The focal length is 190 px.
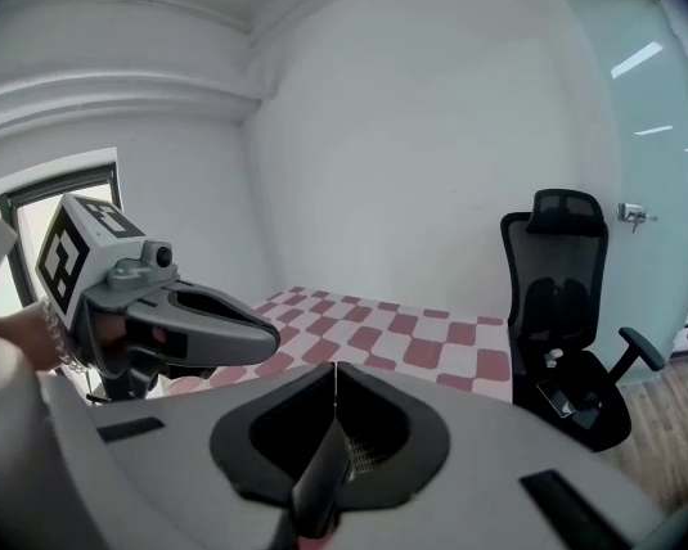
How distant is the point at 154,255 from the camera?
4.58 inches

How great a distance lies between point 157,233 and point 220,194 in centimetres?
56.6

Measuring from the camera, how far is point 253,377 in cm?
37.3

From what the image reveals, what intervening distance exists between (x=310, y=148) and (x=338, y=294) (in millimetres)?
994

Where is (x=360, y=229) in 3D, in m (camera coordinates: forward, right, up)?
(1.155, 0.103, 0.277)

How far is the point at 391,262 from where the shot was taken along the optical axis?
1.131 meters

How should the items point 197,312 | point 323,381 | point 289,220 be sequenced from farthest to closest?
1. point 289,220
2. point 197,312
3. point 323,381

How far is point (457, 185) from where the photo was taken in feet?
2.646

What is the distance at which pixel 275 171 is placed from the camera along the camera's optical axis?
1309 mm

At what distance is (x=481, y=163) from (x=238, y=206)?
1700mm

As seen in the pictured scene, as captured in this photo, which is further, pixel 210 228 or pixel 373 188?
pixel 210 228

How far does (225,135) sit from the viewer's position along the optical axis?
1.226 metres

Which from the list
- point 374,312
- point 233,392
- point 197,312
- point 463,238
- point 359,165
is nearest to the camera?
point 233,392

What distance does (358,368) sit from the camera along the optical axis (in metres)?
0.100

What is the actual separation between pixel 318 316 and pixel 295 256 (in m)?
1.036

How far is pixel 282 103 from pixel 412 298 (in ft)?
5.258

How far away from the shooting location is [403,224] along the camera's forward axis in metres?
1.015

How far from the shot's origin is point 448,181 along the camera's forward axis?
0.821 m

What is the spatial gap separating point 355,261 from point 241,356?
1153mm

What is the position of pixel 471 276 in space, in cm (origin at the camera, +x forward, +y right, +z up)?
(92.3, 66.7, -1.5)

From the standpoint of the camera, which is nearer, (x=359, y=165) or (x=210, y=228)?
(x=359, y=165)

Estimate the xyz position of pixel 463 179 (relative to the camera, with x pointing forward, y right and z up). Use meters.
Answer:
(0.781, 0.571, 0.447)

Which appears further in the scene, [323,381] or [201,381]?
[201,381]
